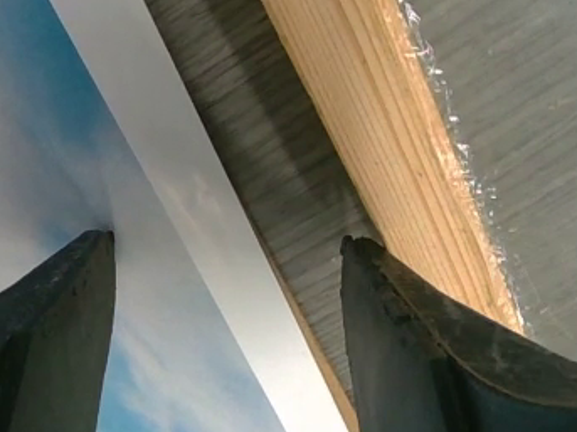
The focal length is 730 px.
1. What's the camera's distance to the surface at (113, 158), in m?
0.138 metres
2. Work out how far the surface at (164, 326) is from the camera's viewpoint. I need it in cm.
16.6 centimetres
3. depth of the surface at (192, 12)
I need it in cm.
12.5 centimetres
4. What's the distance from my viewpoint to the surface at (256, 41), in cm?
13.0 centimetres
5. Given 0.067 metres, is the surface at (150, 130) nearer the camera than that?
Nope
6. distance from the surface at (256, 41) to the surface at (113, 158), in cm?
3.6 centimetres
